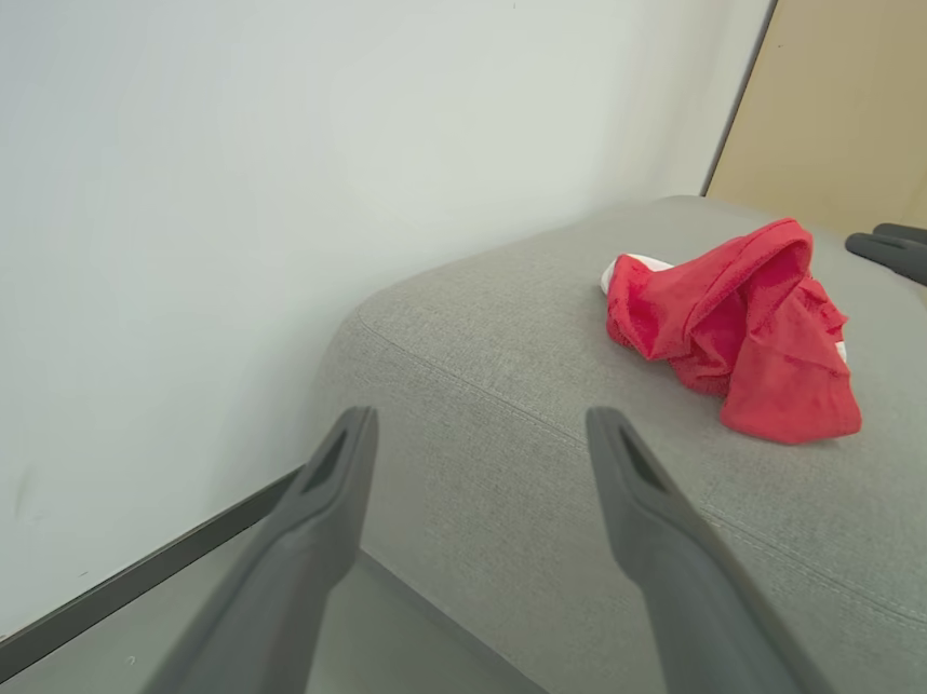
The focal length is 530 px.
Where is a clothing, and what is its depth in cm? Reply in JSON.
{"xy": [730, 315], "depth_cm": 34.4}
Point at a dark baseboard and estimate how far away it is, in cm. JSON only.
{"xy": [24, 647], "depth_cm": 44.3}
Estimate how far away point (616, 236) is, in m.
0.699
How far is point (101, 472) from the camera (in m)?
0.448
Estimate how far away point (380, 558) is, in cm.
47.4
